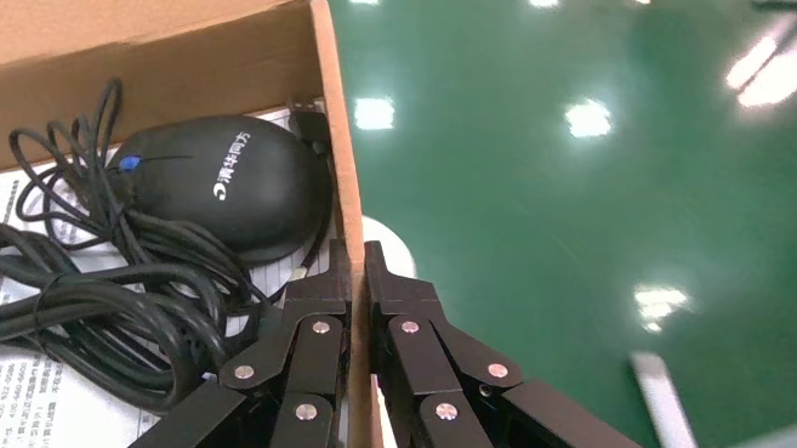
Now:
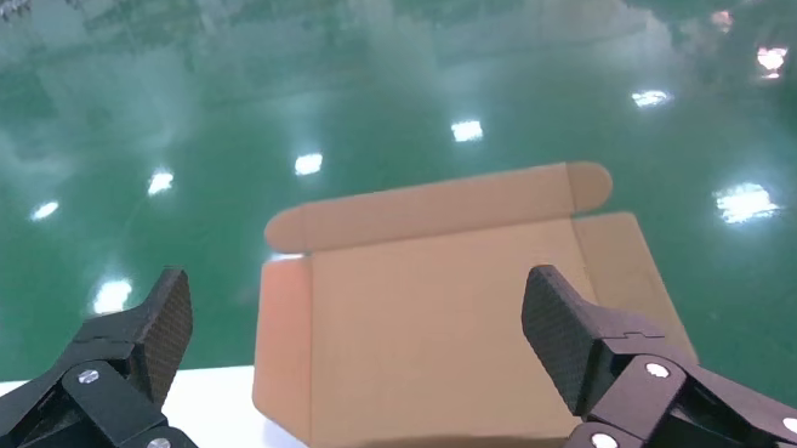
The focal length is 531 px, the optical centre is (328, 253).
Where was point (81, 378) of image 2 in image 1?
on the gripper
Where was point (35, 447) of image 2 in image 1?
on the gripper
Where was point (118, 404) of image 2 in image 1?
on the gripper
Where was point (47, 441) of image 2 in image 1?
on the gripper
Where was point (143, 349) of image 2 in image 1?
on the gripper
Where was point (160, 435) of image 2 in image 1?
on the gripper
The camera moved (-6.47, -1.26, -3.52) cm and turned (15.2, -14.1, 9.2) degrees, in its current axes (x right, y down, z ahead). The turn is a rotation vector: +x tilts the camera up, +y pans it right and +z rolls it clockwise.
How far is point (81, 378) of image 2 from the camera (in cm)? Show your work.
Same point in image 1: it moves with the camera, so can't triangulate
Depth ≈ 9.8 cm
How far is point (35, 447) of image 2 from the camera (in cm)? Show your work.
Same point in image 1: it moves with the camera, so can't triangulate
Depth ≈ 9.1 cm
